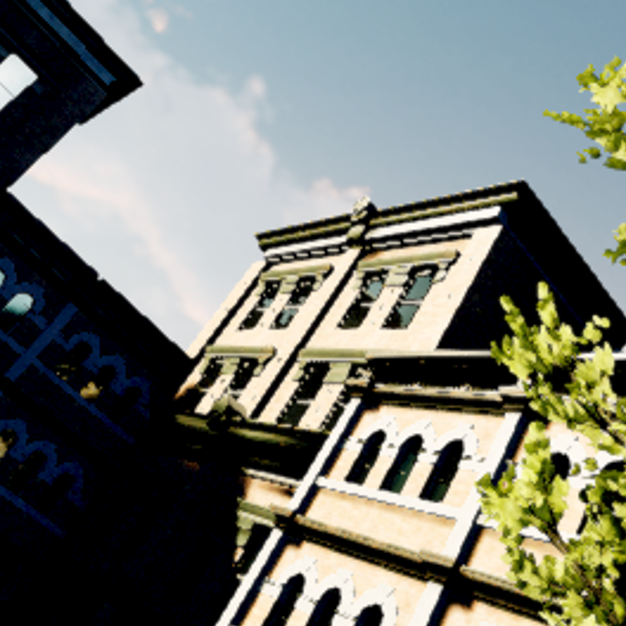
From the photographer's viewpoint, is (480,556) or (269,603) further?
(269,603)

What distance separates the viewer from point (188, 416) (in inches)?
809

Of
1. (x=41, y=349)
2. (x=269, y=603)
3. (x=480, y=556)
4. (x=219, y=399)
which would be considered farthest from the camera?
(x=41, y=349)

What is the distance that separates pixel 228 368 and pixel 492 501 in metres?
16.1

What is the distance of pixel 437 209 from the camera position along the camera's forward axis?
19307 mm

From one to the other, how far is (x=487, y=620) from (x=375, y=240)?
40.9ft

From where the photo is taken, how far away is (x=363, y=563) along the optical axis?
41.0 feet

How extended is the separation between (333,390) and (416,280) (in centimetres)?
344

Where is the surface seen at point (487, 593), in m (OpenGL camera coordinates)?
(2.32, -3.61, -10.45)

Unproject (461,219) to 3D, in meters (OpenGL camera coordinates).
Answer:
(3.68, 2.37, -18.43)

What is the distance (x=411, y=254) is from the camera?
19707 millimetres

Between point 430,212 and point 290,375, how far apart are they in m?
5.52

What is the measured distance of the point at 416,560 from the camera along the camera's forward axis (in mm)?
11549

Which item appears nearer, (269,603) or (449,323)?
(269,603)

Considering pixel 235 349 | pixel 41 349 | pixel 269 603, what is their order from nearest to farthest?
pixel 269 603 < pixel 41 349 < pixel 235 349

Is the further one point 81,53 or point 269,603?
point 81,53

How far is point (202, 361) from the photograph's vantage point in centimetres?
2384

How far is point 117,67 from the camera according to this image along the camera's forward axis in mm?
22385

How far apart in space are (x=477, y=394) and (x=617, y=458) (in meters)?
2.94

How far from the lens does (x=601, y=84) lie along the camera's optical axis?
250 inches

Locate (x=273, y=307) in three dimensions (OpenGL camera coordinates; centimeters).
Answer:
(-113, 30, -2307)

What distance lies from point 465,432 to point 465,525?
183 cm

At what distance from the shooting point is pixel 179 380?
23.2m
